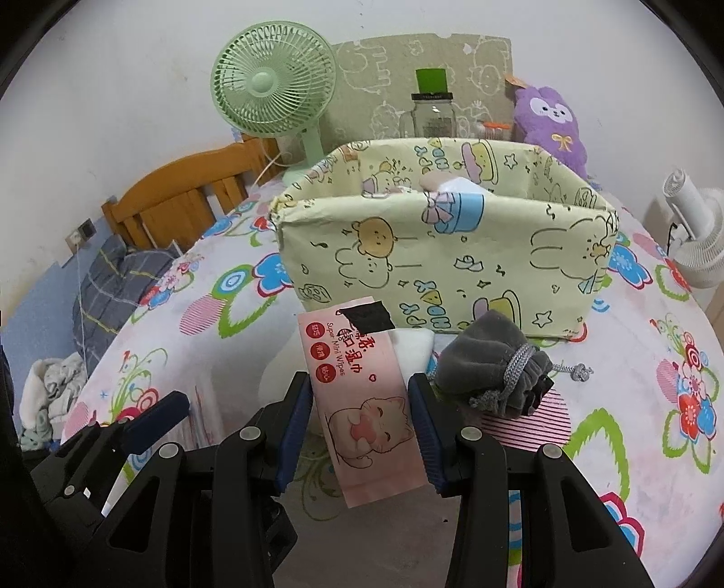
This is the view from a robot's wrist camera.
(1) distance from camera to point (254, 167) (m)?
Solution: Roughly 0.591 m.
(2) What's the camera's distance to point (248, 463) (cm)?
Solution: 6.5 cm or so.
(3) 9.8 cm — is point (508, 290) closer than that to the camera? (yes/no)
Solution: No
